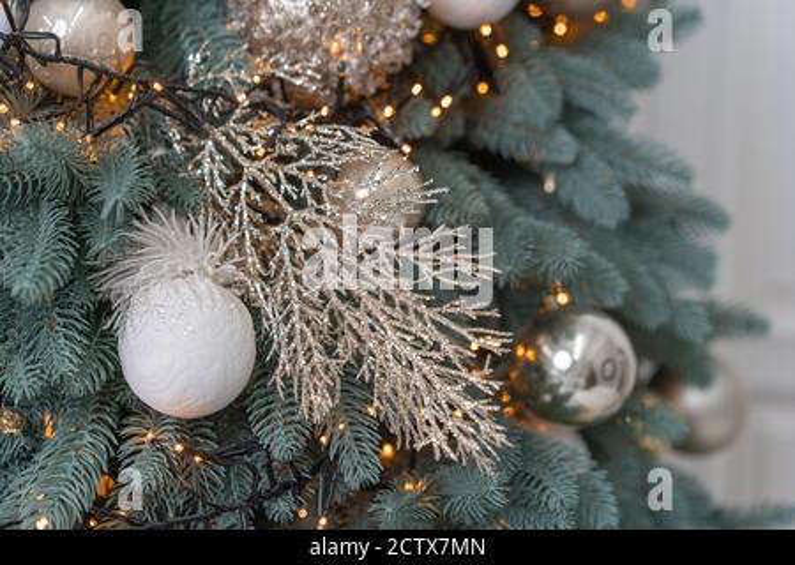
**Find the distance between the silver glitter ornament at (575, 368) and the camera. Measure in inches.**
40.5

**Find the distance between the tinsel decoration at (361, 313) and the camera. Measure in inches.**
35.1

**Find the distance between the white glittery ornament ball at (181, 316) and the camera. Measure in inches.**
33.8

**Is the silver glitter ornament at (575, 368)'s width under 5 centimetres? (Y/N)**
N.

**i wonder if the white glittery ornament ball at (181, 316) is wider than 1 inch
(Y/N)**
Y.

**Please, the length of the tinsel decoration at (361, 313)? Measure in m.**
0.254

